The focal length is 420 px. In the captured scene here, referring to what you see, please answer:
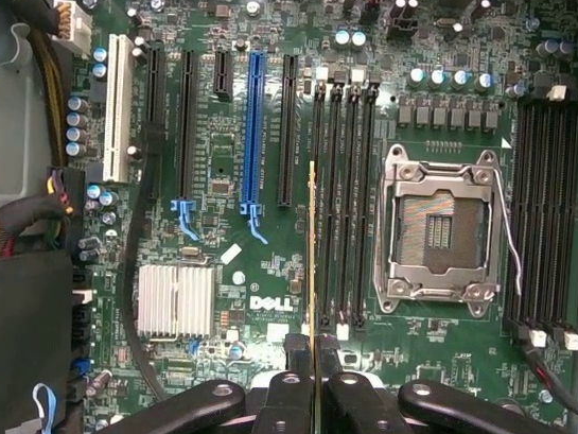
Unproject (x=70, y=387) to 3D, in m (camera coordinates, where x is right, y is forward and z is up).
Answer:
(-0.132, 0.250, -0.103)

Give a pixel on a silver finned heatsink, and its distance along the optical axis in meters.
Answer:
(176,300), 0.253 meters

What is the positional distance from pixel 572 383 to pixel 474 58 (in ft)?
0.693

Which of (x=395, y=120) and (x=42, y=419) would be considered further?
(x=395, y=120)

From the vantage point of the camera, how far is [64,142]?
0.254m

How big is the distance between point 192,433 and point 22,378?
0.151 m

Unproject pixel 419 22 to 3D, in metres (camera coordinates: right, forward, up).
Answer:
(0.080, 0.254, 0.119)

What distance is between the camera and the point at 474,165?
0.820ft

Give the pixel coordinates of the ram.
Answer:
(312, 246)

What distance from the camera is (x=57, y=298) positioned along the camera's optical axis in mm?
223

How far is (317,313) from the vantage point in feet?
0.831

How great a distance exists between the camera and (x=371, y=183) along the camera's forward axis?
0.838ft

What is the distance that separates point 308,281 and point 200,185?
0.089m

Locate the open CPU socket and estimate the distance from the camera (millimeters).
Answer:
[437, 224], 253 millimeters

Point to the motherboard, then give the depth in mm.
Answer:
(219, 119), 257 mm

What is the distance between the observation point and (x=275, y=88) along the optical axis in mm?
256

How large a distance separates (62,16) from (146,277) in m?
0.153

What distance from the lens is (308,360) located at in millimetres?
130

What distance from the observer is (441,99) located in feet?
0.832

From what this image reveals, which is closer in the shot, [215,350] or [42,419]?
[42,419]
